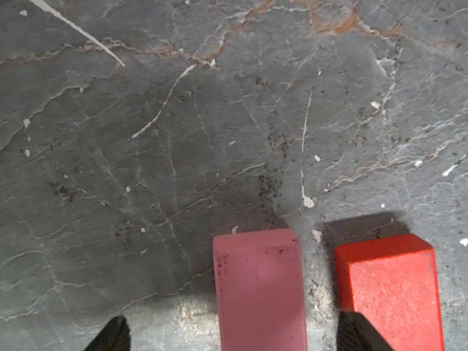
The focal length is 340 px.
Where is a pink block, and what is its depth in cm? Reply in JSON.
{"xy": [258, 273], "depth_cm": 10.9}
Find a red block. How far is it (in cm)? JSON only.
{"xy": [386, 269], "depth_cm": 10.9}
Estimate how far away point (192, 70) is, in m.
0.12
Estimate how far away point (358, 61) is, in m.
0.12
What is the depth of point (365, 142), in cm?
12.1
